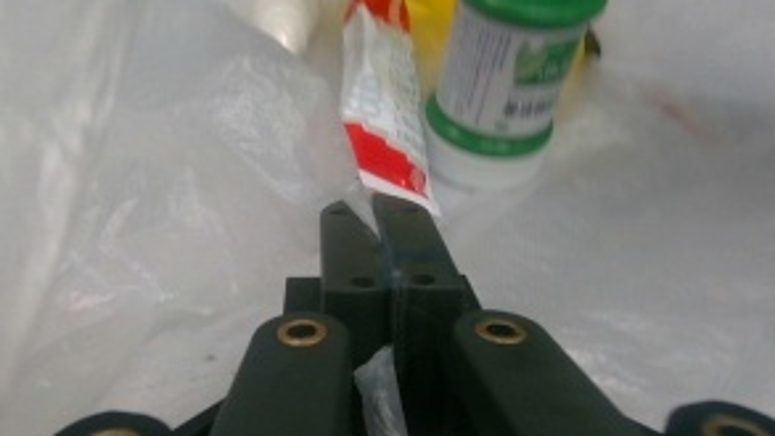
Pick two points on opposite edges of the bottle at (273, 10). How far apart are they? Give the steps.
True size ~ 3.2 cm
Endpoints: (236, 10), (318, 10)
Size in pixels = 318 - 236 = 82 px
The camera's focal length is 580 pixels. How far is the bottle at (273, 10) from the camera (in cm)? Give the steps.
Distance from the camera = focal length * true size / size in pixels = 580 * 3.2 / 82 = 22.6 cm
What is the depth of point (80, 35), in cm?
22.4
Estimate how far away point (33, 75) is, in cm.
20.5
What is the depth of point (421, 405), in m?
0.087
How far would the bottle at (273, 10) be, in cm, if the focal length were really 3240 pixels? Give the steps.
Distance from the camera = focal length * true size / size in pixels = 3240 * 3.2 / 82 = 126.4 cm
